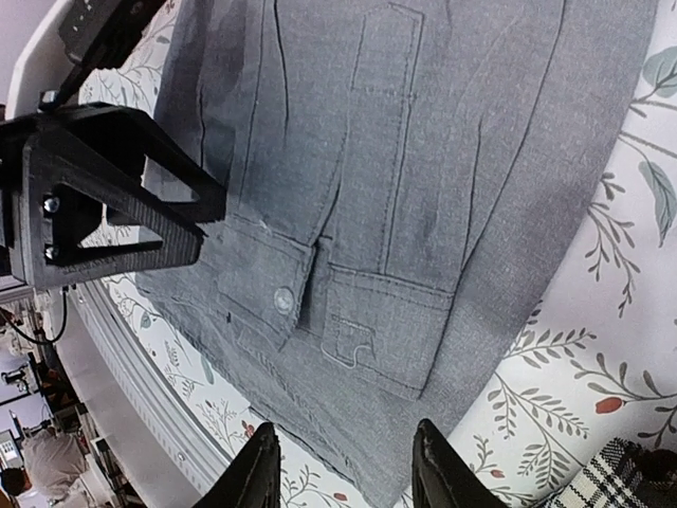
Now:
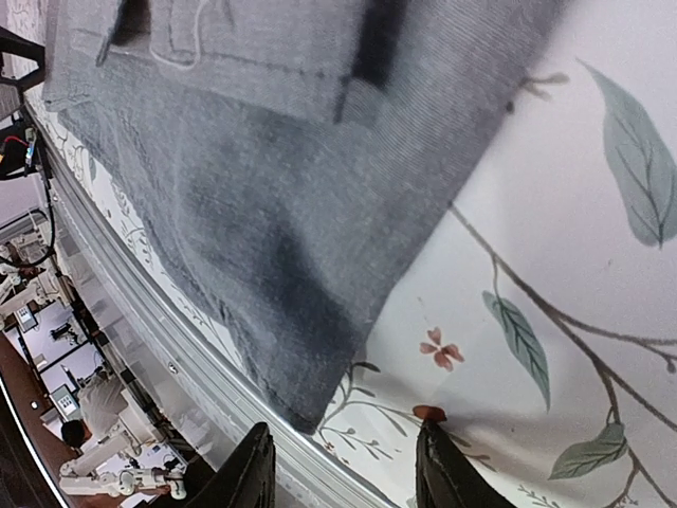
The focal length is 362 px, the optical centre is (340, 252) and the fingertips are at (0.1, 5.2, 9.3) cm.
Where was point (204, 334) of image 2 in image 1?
[221, 445]
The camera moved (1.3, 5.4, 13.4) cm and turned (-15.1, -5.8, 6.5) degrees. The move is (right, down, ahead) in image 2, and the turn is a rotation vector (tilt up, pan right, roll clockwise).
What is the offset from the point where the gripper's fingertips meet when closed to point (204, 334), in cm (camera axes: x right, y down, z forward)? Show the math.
Match in image 1: (221, 445)
Lens distortion: too large to triangulate
Depth by eye ~ 17.2 cm
Right of the camera ~ -6.9 cm
Down from the camera ~ 4.2 cm
Offset = (right, down, depth) - fingertips = (-6.9, 4.2, 17.2) - (0.1, 5.2, 9.3) = (-7.0, -1.0, 7.9) cm
Is that point where the fingertips would close? no
